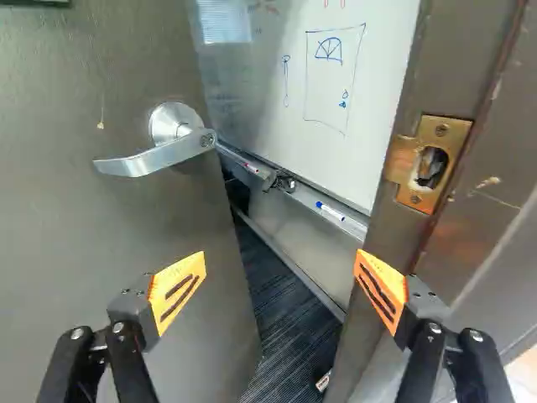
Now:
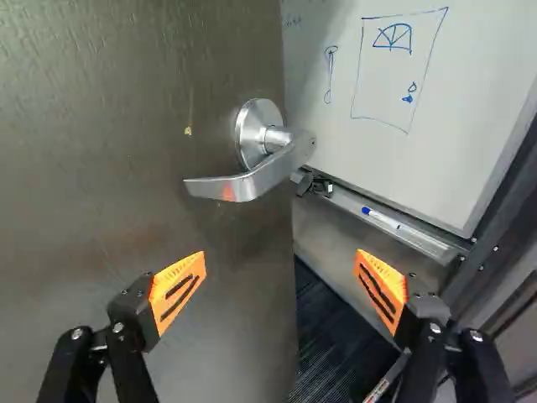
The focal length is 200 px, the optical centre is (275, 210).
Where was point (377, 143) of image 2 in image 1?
[325, 143]
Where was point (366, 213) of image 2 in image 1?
[319, 207]
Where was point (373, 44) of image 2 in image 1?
[315, 55]
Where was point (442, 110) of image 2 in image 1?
[367, 114]
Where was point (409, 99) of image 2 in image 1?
[344, 105]
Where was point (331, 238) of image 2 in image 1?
[302, 234]
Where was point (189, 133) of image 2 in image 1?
[101, 127]
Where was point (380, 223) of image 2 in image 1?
[328, 216]
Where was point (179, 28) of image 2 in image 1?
[90, 54]
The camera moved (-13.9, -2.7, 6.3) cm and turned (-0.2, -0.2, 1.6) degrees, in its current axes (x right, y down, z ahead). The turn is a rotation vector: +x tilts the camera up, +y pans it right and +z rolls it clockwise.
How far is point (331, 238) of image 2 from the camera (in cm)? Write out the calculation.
Match in image 1: (302, 234)
Lens distortion: small
Corrected for the turn = (302, 234) rotated by (0.2, 0.2, -1.6) degrees = (303, 233)
Parallax in x = 303 − 331 = -28 px
Pixels from centre = 303 − 275 = 28 px
Depth = (focal length × move right − pixels from centre × move ahead) ÷ parallax = (200 × (-13.9) − 28 × 6.3) ÷ (-28) = (-2780 − 176.4) ÷ (-28) = -2956.4 ÷ (-28) = 105.6 cm
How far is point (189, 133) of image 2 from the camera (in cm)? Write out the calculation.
Match in image 1: (101, 127)
Lens distortion: small
Corrected for the turn = (101, 127) rotated by (0.2, 0.2, -1.6) degrees = (100, 131)
Parallax in x = 100 − 189 = -89 px
Pixels from centre = 100 − 275 = -175 px
Depth = (focal length × move right − pixels from centre × move ahead) ÷ parallax = (200 × (-13.9) − (-175) × 6.3) ÷ (-89) = (-2780 − (-1102.5)) ÷ (-89) = -1677.5 ÷ (-89) = 18.8 cm
